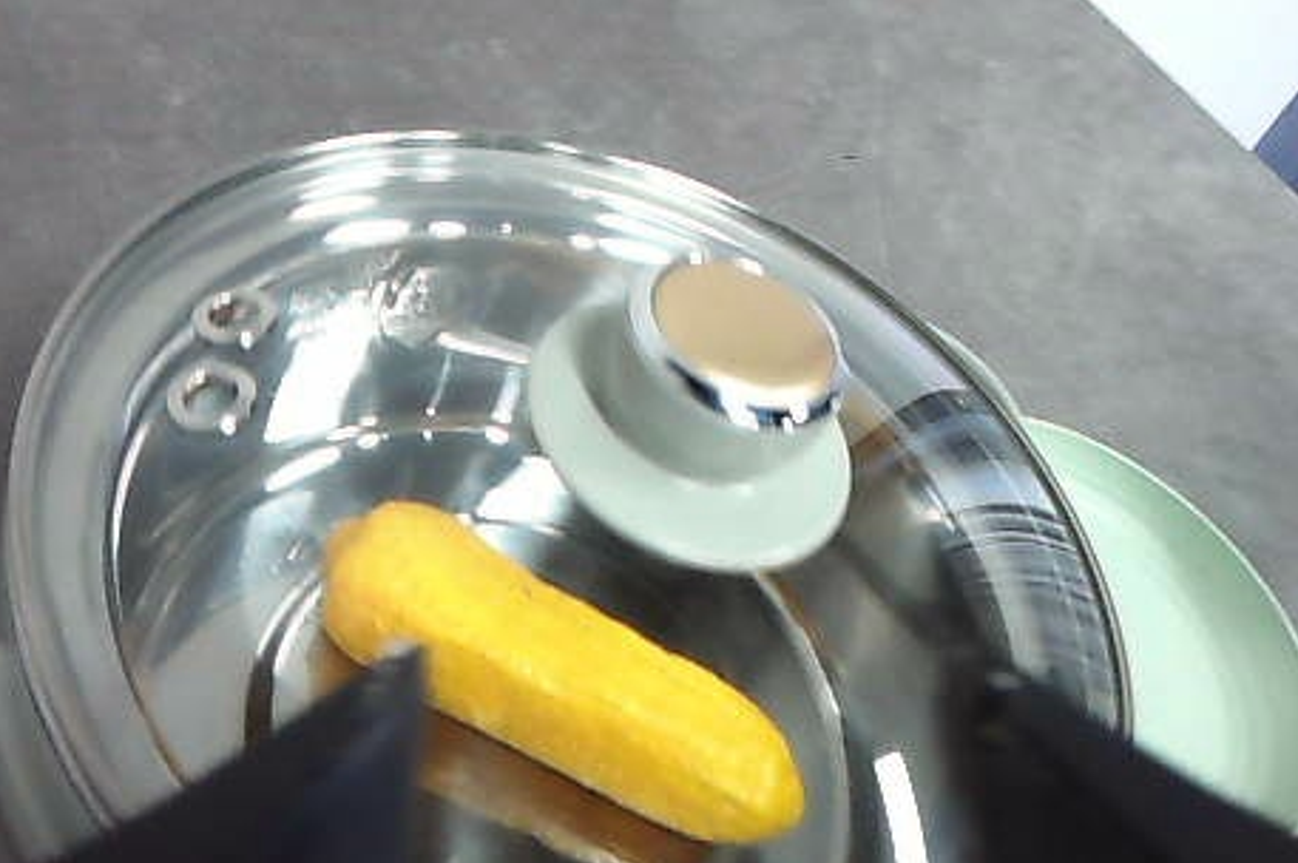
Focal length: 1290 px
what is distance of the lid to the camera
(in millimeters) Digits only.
267

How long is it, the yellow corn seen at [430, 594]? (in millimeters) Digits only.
135

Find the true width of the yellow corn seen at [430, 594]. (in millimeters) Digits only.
38

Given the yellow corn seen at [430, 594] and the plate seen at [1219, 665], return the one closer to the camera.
yellow corn

